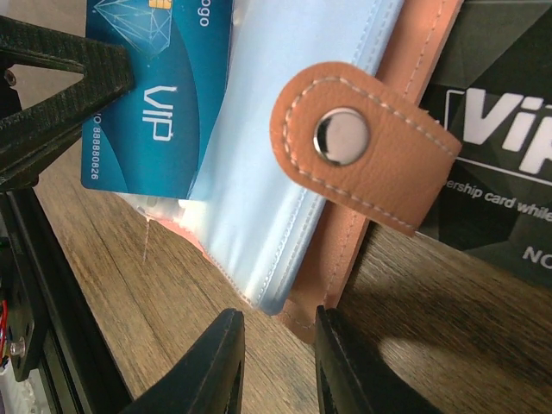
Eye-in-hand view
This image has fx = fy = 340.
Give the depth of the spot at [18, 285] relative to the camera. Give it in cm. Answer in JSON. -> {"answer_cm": 27.5}
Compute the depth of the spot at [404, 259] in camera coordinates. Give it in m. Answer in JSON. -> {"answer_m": 0.085}
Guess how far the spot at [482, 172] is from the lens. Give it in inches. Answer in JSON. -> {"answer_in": 2.9}
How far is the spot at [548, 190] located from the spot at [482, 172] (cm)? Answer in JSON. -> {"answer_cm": 1.2}
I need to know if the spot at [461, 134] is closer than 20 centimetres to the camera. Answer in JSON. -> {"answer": true}
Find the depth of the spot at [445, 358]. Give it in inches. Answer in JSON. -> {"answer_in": 3.1}
